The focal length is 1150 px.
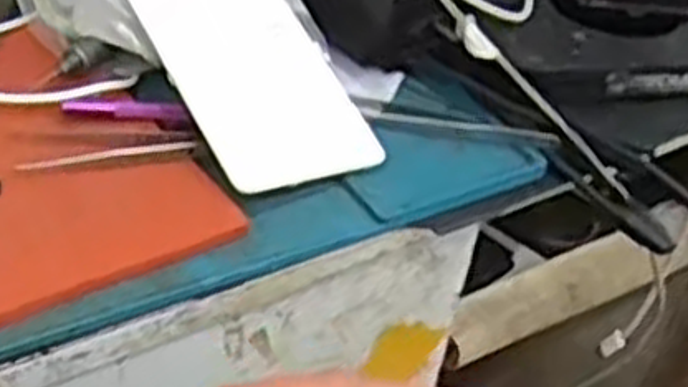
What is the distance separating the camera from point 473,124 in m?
0.612

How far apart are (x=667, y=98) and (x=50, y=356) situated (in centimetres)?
37.9

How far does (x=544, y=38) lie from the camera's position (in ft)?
2.191

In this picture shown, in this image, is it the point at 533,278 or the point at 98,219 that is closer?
the point at 98,219

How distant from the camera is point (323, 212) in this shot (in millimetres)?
541

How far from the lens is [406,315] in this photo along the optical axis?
622 mm

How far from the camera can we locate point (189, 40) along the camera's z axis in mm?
570

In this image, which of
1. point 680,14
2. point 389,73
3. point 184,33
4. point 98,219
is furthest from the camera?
point 680,14

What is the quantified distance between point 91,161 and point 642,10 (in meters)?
0.352

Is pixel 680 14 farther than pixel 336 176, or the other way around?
pixel 680 14

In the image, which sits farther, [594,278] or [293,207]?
[594,278]

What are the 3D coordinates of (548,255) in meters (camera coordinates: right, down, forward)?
(0.137, 0.042, 0.795)

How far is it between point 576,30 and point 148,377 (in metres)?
0.315

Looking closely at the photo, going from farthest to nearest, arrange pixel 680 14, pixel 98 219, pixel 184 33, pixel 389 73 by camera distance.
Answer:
pixel 680 14 > pixel 389 73 > pixel 184 33 > pixel 98 219

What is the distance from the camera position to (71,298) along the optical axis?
488mm

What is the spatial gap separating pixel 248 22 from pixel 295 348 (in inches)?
6.75

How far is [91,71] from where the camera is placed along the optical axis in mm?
593

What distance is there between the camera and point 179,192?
1.742 ft

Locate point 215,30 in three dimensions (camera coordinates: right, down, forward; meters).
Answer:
(-0.066, -0.084, 0.585)

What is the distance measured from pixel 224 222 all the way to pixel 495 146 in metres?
0.159

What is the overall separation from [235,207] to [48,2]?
17.7cm

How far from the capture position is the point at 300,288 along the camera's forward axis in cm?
54.4

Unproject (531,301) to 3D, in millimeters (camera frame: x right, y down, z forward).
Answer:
(120, 70, 757)
